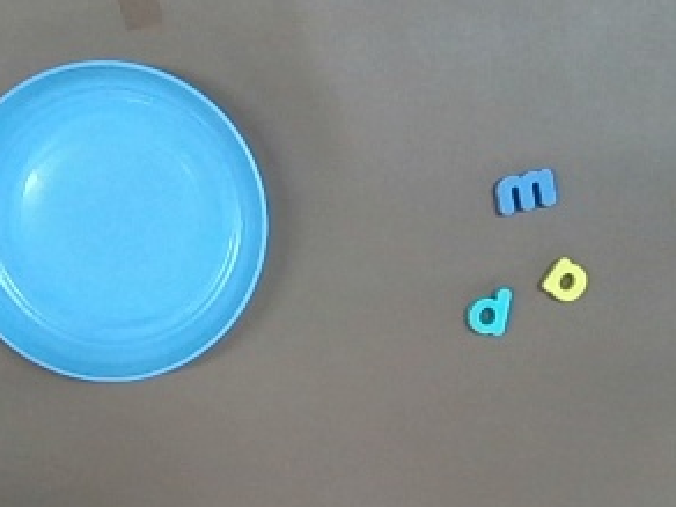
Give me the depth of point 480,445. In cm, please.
60.7
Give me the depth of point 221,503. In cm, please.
59.2
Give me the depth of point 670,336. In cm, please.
61.3
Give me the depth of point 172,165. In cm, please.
56.0
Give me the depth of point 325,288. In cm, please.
58.6
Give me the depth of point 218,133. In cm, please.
55.3
